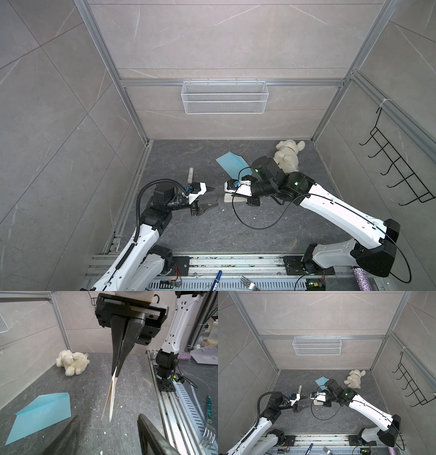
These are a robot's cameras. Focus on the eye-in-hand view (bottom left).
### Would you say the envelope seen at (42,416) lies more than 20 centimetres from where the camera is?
yes

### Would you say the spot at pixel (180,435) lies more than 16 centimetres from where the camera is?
yes

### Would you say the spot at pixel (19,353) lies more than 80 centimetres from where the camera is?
no

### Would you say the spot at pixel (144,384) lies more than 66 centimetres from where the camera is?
no

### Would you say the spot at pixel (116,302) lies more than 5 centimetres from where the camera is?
yes

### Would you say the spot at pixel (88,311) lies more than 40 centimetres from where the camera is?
yes

